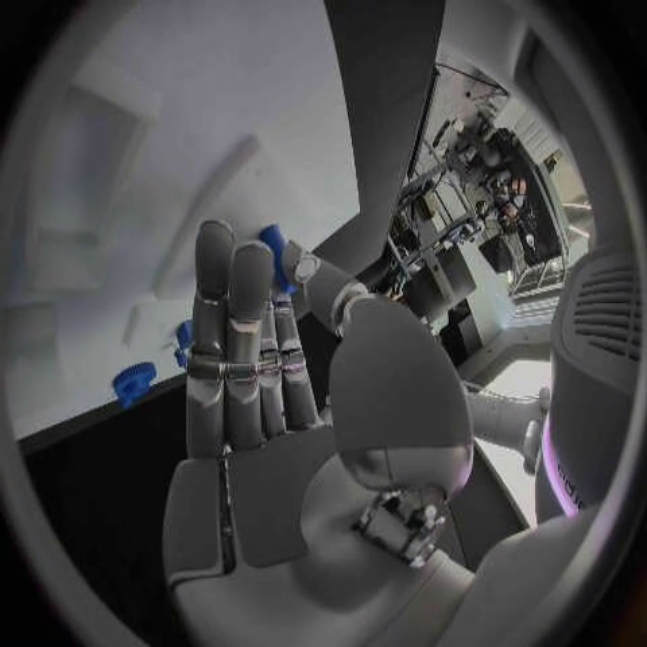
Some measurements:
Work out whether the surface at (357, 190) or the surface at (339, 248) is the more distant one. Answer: The surface at (339, 248)
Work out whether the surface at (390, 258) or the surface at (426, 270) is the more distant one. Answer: The surface at (390, 258)
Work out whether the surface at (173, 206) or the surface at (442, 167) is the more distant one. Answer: The surface at (442, 167)
